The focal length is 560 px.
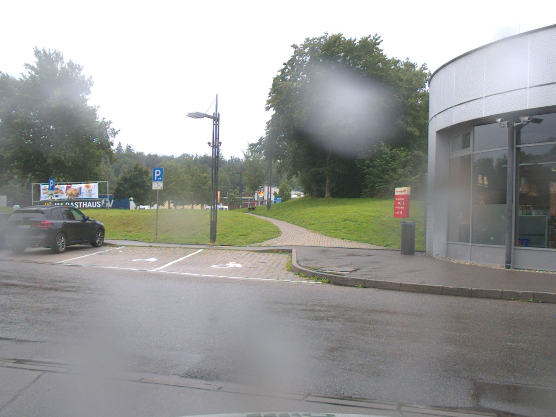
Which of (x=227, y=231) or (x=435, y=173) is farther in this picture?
(x=227, y=231)

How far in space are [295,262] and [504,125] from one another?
6276 mm

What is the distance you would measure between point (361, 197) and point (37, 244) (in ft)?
93.0

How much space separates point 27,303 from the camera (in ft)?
29.3

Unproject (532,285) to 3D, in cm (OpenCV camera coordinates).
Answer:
(473, 136, 1060)

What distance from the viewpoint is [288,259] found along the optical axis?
55.5ft

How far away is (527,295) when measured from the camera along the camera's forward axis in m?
9.84

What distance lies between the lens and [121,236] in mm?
27601

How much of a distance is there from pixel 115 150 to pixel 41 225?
37.6m

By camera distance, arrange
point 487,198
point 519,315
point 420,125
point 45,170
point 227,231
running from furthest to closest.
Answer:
point 45,170 > point 420,125 > point 227,231 > point 487,198 > point 519,315

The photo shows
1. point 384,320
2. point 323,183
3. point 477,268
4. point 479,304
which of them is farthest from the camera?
point 323,183

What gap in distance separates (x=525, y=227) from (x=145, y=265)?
10.1 metres

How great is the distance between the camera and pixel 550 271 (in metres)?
13.4

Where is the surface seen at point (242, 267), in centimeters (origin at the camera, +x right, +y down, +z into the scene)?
(-96, 152, 1518)

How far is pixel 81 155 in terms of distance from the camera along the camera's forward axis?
50.5 metres

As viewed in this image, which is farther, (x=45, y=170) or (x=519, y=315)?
(x=45, y=170)

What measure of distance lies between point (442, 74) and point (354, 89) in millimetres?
25371

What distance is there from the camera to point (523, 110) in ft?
44.7

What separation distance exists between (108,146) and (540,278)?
47675 mm

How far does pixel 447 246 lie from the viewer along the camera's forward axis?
55.8 feet

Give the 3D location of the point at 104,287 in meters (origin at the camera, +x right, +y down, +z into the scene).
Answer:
(-3.44, 1.50, 11.03)

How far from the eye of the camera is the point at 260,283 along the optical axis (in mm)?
11736

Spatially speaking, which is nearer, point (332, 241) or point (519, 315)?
point (519, 315)
